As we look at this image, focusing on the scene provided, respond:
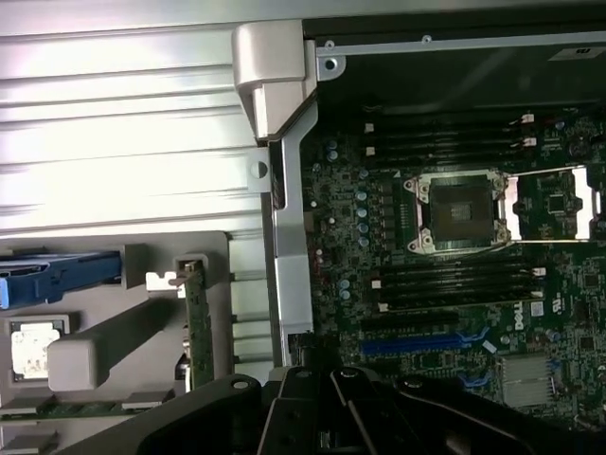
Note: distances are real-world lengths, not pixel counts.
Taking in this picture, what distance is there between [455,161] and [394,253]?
10.1 centimetres

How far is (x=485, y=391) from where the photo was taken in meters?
0.344

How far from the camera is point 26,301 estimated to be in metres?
0.200

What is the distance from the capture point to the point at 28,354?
13.11 inches

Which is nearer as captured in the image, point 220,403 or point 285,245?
point 220,403

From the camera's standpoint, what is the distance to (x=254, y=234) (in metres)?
0.356

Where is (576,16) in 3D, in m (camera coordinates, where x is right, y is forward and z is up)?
(0.141, 0.191, 0.111)

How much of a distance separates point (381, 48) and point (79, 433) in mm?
415

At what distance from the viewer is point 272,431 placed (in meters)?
0.077

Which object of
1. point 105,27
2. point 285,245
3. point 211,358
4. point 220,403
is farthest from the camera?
point 105,27

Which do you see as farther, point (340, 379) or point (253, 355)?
point (253, 355)

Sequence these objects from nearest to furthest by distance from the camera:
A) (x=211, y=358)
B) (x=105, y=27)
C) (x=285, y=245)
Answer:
(x=285, y=245), (x=211, y=358), (x=105, y=27)

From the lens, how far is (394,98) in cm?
30.5

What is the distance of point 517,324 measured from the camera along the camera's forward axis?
1.133ft

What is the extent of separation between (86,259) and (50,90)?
0.194 m

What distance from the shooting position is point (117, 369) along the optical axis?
352mm

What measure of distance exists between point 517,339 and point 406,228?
0.149 m

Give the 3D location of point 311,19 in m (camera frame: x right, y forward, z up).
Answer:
(0.005, 0.186, 0.107)

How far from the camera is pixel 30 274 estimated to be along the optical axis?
20.6cm

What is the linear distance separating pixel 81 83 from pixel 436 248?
14.51 inches

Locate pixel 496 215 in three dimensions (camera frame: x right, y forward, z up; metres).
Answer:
(0.178, 0.338, 0.015)

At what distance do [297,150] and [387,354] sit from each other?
22.4 centimetres

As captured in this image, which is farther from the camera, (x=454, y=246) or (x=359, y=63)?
(x=454, y=246)
